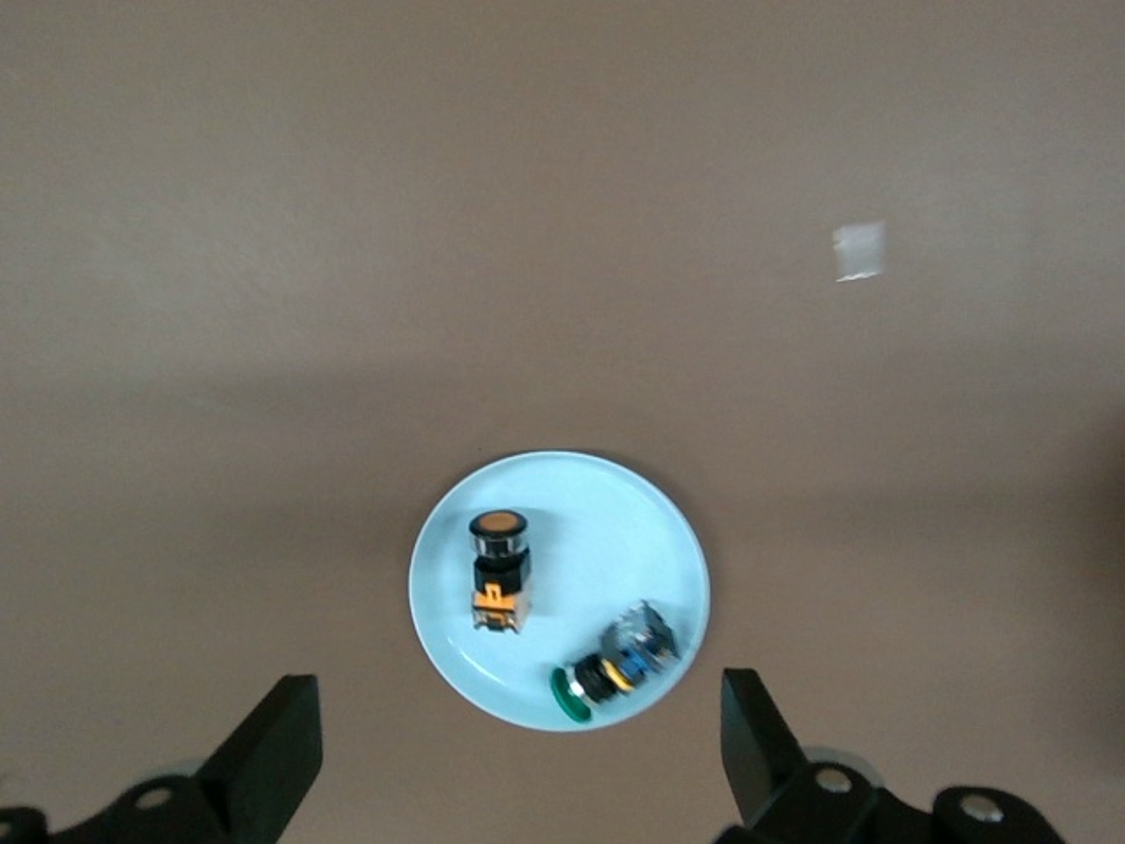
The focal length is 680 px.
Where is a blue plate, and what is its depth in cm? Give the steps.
Location: (610, 544)
Edge pixels: (410, 591), (709, 591)
Apparent size = 709 − 410 = 299 px
Real size ≈ 18.9 cm
Distance = focal length × real size / apparent size = 680 × 18.9 / 299 = 43.0 cm
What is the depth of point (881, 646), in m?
0.43
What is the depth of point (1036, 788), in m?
0.45
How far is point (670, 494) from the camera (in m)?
0.42
